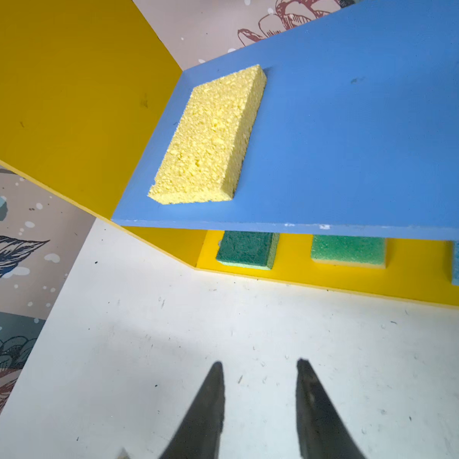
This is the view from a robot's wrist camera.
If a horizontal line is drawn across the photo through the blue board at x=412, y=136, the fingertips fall below it.
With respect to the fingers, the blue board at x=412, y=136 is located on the right.
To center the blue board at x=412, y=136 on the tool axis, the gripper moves 8 centimeters to the right and 7 centimeters up.
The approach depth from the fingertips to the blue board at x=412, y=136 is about 9 centimeters.
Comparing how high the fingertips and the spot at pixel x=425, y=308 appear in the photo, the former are lower.
